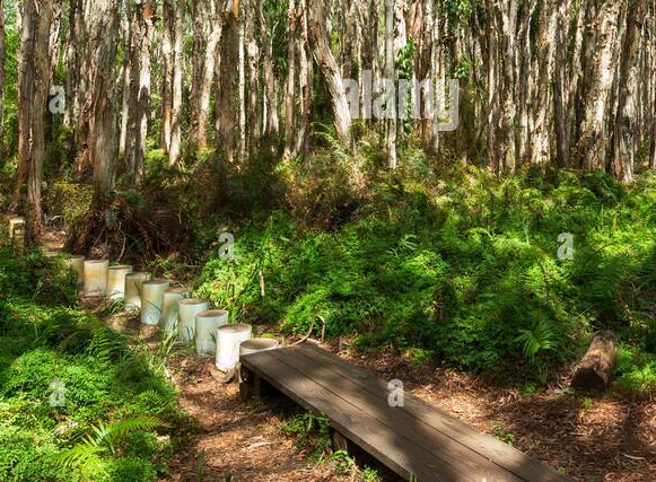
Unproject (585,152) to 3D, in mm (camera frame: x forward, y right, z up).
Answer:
(12333, 5030, 1727)

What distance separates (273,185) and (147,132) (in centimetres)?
2002

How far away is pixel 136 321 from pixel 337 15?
2198 centimetres

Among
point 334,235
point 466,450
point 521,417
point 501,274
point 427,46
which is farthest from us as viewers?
point 427,46

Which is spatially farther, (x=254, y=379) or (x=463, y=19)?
(x=463, y=19)

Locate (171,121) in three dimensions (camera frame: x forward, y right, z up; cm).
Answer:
(1851, -424, 338)

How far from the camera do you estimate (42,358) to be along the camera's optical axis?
489 cm

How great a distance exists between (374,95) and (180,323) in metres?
10.2

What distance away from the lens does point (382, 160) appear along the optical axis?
11.5 m

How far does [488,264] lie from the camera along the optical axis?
23.6 feet

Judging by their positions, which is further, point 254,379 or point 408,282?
point 408,282

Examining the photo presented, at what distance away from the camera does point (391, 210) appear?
9578mm

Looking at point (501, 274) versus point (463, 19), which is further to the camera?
point (463, 19)

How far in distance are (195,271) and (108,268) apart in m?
1.05

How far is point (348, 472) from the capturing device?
438 centimetres

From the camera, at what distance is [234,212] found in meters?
10.2

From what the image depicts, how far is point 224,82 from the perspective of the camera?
42.1 ft

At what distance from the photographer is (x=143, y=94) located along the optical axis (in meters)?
16.1

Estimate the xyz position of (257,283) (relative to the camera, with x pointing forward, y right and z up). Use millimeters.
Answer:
(7815, -758, -442)

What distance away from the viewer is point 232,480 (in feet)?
14.7

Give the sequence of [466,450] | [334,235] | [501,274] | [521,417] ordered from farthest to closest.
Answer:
1. [334,235]
2. [501,274]
3. [521,417]
4. [466,450]

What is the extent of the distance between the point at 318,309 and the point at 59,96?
44.6 ft

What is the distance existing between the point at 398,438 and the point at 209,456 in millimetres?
1388
